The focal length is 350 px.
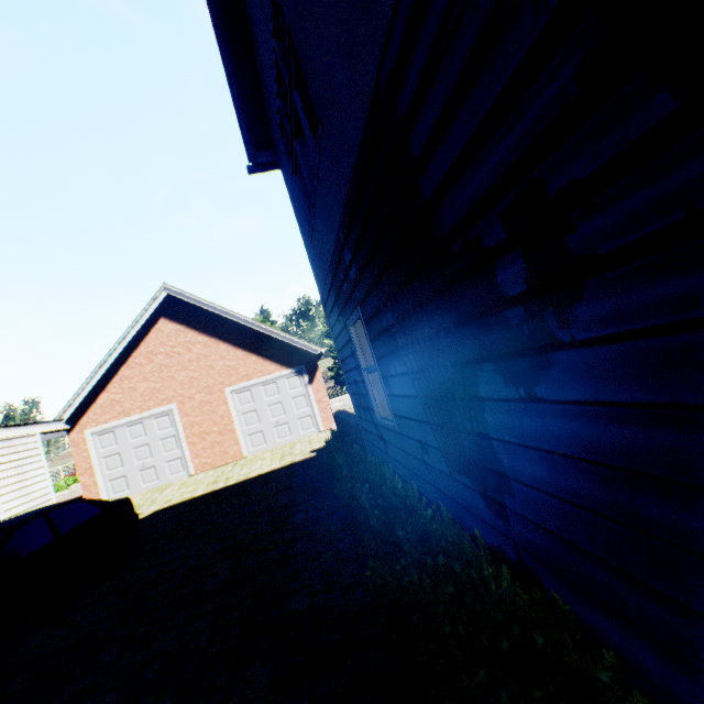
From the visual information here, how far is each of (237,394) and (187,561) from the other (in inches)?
362

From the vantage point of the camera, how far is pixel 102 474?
13914 mm

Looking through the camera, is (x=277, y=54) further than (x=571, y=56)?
Yes

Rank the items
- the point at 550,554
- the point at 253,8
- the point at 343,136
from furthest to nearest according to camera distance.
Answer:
the point at 253,8 > the point at 343,136 > the point at 550,554

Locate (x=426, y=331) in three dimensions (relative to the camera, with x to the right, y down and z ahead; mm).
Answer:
(546, -150, 2588)

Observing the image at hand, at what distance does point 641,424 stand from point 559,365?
0.34m

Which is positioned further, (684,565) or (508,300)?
(508,300)

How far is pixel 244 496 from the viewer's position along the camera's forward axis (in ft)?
31.4

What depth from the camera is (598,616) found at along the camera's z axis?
1.62m

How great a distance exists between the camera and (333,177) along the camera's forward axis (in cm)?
378

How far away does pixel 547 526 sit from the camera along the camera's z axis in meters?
1.81

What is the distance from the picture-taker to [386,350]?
3746mm

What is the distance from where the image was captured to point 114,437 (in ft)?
46.3

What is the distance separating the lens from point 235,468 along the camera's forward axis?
13.6m

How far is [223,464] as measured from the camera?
14664 millimetres

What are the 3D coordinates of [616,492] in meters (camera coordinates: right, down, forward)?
(0.99, 0.52, 1.31)

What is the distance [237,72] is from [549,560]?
861 centimetres

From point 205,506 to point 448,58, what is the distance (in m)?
11.0

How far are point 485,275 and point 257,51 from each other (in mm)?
6888

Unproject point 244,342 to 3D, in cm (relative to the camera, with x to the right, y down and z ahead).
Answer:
(-465, -41, 1525)

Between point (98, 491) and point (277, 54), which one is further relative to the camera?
point (98, 491)

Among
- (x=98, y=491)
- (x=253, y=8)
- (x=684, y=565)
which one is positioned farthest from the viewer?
(x=98, y=491)

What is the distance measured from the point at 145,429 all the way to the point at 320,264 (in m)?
12.2
